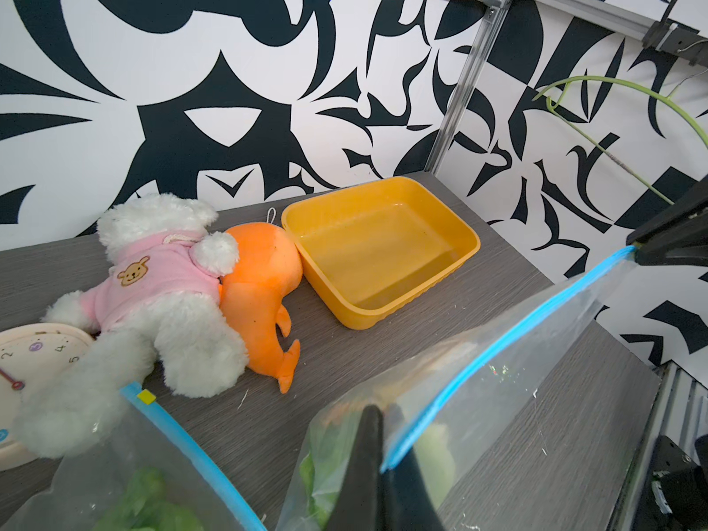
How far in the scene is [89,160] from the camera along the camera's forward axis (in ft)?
1.385

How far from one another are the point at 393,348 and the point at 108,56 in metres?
0.511

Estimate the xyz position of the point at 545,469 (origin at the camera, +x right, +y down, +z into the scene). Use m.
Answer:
(0.264, 0.263, 0.397)

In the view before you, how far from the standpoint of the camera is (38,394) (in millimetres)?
265

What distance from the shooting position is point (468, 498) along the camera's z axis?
0.359 metres

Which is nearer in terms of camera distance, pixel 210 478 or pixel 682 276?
pixel 210 478

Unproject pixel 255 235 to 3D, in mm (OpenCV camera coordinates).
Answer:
(-132, -39, 415)

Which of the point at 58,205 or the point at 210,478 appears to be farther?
the point at 58,205

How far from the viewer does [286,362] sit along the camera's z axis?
0.392 m

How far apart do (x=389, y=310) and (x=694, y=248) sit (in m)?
0.313

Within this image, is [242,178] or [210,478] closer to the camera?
[210,478]

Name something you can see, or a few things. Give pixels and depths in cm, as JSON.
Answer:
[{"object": "orange plush toy", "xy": [260, 284], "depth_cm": 39.7}, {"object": "white plush bear", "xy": [159, 295], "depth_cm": 33.7}, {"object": "yellow tray", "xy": [375, 248], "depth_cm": 59.2}]

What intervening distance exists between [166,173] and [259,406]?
0.365 m

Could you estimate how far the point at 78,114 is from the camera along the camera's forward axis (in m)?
0.387

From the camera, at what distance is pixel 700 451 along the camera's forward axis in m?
0.356

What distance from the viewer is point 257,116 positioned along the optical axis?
0.513 m

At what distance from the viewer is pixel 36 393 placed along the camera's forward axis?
26.6 cm

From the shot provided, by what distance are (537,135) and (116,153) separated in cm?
81.1
